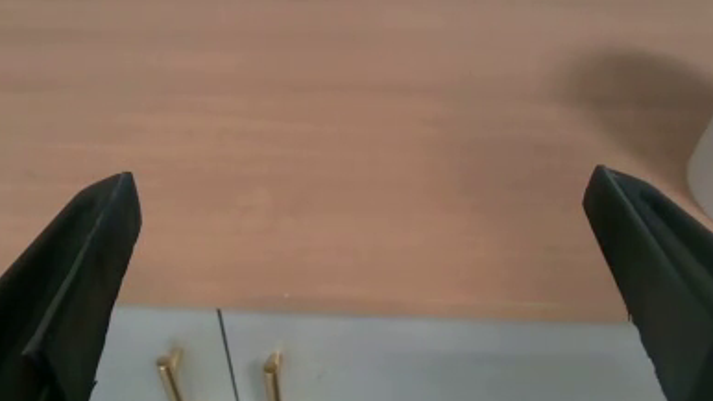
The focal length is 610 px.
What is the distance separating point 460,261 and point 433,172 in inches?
4.08

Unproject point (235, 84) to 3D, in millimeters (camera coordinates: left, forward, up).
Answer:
(124, 609, 118)

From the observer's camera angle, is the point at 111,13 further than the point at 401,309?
Yes

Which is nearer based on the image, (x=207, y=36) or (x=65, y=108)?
(x=65, y=108)

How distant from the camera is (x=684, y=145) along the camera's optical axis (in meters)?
0.57

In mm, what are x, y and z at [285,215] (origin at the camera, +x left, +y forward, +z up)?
(56, 466, -11)

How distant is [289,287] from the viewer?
41.0 cm

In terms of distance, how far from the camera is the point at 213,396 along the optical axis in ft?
1.72

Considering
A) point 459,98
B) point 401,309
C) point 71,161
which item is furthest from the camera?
point 459,98

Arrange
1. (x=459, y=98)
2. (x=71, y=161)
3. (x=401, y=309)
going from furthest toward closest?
1. (x=459, y=98)
2. (x=71, y=161)
3. (x=401, y=309)

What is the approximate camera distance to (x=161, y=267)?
1.375ft

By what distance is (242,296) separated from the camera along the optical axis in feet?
1.32

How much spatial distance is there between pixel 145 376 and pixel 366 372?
0.612ft

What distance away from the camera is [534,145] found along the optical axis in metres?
0.56

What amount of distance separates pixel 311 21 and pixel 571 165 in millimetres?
362

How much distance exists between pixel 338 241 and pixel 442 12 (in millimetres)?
432

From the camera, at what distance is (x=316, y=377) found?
0.50 meters

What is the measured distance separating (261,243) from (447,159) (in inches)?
7.35

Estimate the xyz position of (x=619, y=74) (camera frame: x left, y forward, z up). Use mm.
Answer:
(-281, 665, 135)

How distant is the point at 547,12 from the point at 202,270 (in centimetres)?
58.6

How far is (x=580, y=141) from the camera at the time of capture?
0.56 metres

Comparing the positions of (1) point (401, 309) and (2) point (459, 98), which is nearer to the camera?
(1) point (401, 309)

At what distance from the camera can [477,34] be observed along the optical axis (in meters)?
0.73
